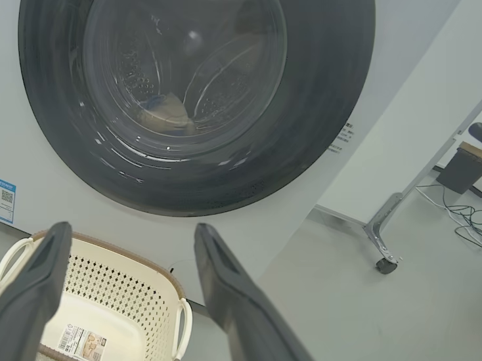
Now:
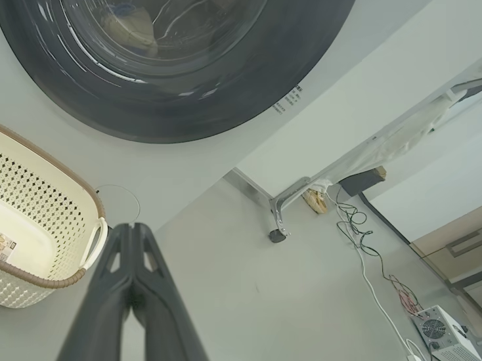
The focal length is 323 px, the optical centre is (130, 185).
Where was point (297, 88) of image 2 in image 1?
[347, 125]
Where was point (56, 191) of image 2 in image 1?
[132, 280]
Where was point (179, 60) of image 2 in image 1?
[218, 131]
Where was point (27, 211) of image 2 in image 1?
[109, 304]
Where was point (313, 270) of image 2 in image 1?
[445, 295]
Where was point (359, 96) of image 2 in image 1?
[424, 95]
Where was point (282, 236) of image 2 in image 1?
[392, 265]
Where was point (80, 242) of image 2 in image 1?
[167, 327]
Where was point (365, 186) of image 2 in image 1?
[474, 178]
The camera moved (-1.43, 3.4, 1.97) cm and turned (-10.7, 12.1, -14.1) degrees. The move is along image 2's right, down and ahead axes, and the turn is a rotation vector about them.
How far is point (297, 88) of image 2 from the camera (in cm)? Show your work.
Same point in image 1: (347, 125)
Lens distortion: small
With the camera's turn undone = (347, 125) rotated by (10.7, -12.1, 14.1) degrees = (279, 115)
Parallax in y = 115 - 88 = 27 px
Pixels from centre = 115 - 185 = -70 px
Depth = (focal length · move down - pixels from centre · move ahead) / parallax = (323 · 3.4 - (-70) · 1.97) / 27 = (1098.2 - (-137.9)) / 27 = 1236.1 / 27 = 45.8 cm
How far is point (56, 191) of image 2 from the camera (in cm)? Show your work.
Same point in image 1: (132, 280)
Lens distortion: small
With the camera's turn undone = (132, 280) rotated by (10.7, -12.1, 14.1) degrees = (49, 209)
Parallax in y = 209 - 191 = 18 px
Pixels from centre = 209 - 185 = 24 px
Depth = (focal length · move down - pixels from centre · move ahead) / parallax = (323 · 3.4 - 24 · 1.97) / 18 = (1098.2 - 47.28) / 18 = 1050.92 / 18 = 58.4 cm
